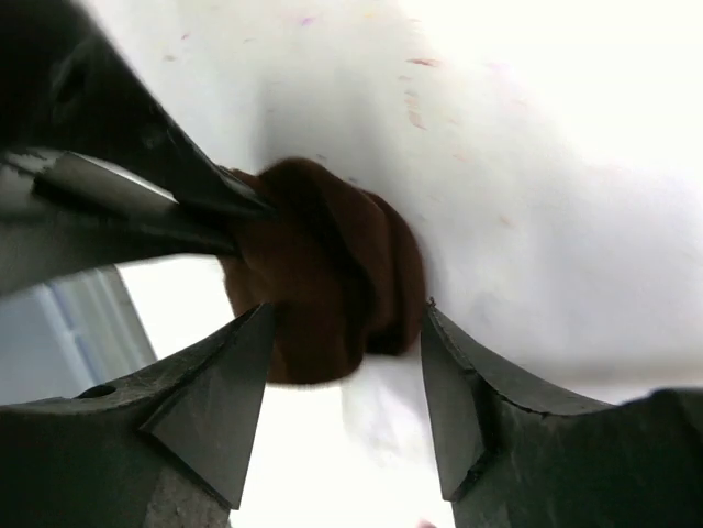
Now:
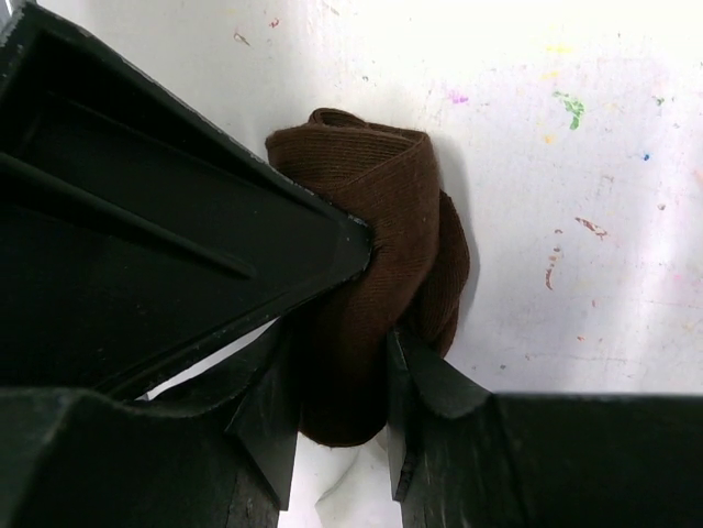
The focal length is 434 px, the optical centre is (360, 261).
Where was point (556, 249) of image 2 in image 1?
[406, 92]
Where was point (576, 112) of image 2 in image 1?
out of view
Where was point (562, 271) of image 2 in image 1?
[421, 107]
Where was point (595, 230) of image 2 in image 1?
[427, 62]
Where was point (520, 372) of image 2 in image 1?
[433, 215]
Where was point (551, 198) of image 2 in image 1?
[388, 56]
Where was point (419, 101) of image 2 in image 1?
[282, 36]
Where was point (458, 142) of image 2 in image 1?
[316, 50]
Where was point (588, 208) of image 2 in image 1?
[414, 49]
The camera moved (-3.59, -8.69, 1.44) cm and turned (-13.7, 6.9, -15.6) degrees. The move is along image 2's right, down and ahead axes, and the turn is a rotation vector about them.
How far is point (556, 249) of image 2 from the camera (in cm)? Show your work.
Same point in image 1: (406, 92)
Lens distortion: small
With the camera's turn undone = (406, 92) rotated by (13.7, -6.9, 15.6) degrees = (421, -23)
Disparity in y = -23 - 249 = -272 px
Pixels from centre = -23 - 261 = -284 px
Depth = (focal length * move down - pixels from centre * move ahead) / disparity = (434 * (-8.69) - (-284) * 1.44) / (-272) = (-3771.46 - (-408.96)) / (-272) = -3362.5 / (-272) = 12.4 cm
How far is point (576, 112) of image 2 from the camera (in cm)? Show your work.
Same point in image 1: out of view, so can't triangulate
Estimated depth ≈ 10.9 cm
